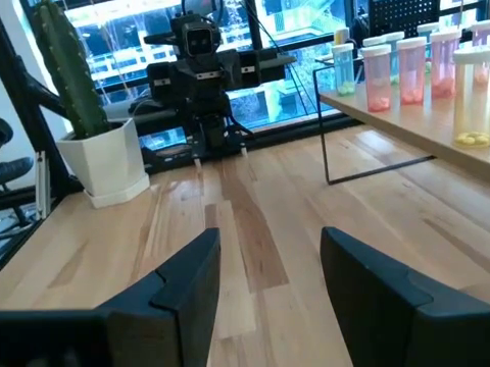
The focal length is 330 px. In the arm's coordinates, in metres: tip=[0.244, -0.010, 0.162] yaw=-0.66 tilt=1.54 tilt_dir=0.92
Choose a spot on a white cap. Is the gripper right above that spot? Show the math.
White cap: at (481, 54)
Going straight down, the gripper lands: below the image
Gap right in the image ≈ 0.134 m
Gap up in the image ≈ 0.110 m
Image right, in the arm's axes = (cos(yaw), sin(yaw)) = (cos(-0.66), sin(-0.66)) = (0.790, -0.613)
Image up, in the arm's axes = (-sin(yaw), cos(yaw)) = (0.613, 0.790)
Move = gap right * image right + gap up * image up = 0.134 * (0.790, -0.613) + 0.110 * (0.613, 0.790) = (0.173, 0.005) m
New position = tip + move = (0.244, -0.010) + (0.173, 0.005) = (0.417, -0.005) m
Distance to move = sqrt(0.173^2 + 0.005^2) = 0.173 m
Lined up (within 0.02 m)? 0.173 >= 0.02, so no
